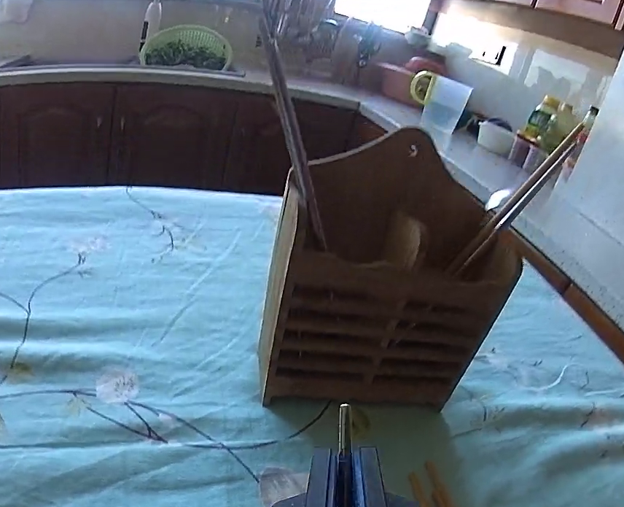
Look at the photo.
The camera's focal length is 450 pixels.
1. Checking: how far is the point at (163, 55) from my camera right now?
1.44 m
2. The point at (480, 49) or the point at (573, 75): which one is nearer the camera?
the point at (573, 75)
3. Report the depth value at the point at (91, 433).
0.25 m
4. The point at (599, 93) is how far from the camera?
1.18 m
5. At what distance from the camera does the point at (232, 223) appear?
0.55 m
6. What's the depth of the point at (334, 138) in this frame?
1.50 m
